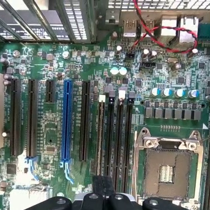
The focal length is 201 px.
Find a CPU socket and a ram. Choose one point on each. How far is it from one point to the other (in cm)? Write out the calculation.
CPU socket: at (168, 170), depth ≈ 22.6 cm
Ram: at (101, 137), depth ≈ 22.8 cm
Difference in the image plane ≈ 8.5 cm
Depth difference = 22.8 − 22.6 = 0.2 cm
Distance = √(difference in the image plane² + depth difference²) = √(8.5² + 0.2²) = 8.5 cm
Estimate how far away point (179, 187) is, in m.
0.23
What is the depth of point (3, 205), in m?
0.25
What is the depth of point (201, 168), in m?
0.22
